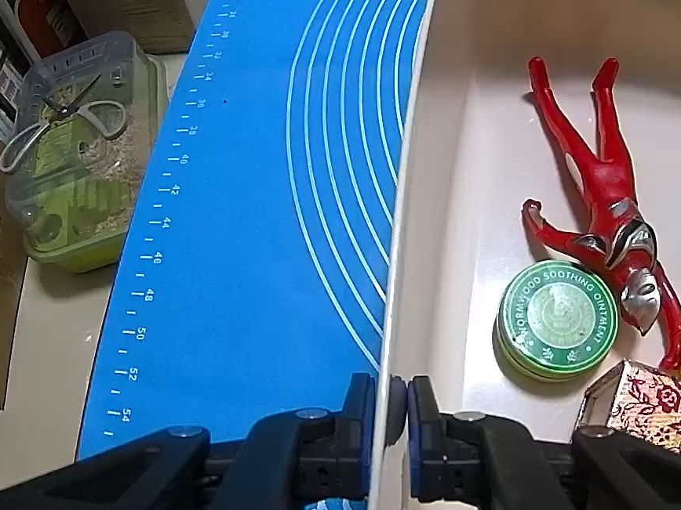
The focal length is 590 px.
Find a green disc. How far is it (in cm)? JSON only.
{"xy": [559, 315], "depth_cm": 22.0}
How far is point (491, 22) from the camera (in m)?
0.28
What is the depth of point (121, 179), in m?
0.70
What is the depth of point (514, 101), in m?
0.30
